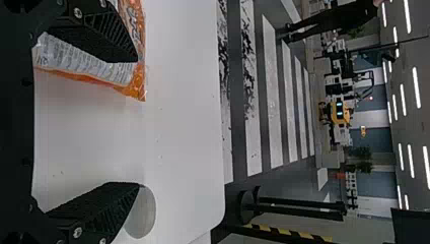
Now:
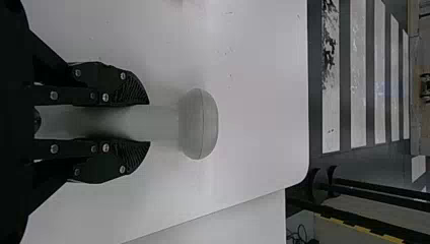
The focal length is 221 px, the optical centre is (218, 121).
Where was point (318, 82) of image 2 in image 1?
[242, 113]
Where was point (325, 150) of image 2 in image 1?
[249, 174]
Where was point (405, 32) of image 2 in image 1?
[305, 69]
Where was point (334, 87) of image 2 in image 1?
[254, 117]
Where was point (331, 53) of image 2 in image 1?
[251, 88]
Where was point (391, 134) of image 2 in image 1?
[301, 153]
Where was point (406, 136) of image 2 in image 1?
[312, 153]
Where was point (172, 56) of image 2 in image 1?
[118, 154]
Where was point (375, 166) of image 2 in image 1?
[291, 181]
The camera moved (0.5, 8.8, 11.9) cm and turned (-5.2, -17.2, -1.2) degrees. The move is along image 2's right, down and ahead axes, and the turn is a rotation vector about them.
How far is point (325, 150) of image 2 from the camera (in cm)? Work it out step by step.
Same point in image 1: (249, 174)
Lens distortion: small
With the camera's turn undone = (249, 174) rotated by (5.2, 17.2, 1.2) degrees = (320, 158)
Shift in y = 158 - 150 = 8 px, too small to triangulate
Depth ≈ 213.5 cm
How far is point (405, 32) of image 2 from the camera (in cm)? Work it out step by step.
Same point in image 1: (305, 69)
Lens distortion: small
With the camera's turn undone = (305, 69) rotated by (5.2, 17.2, 1.2) degrees = (401, 38)
Shift in y = 38 - 32 = 6 px, too small to triangulate
Depth ≈ 449.0 cm
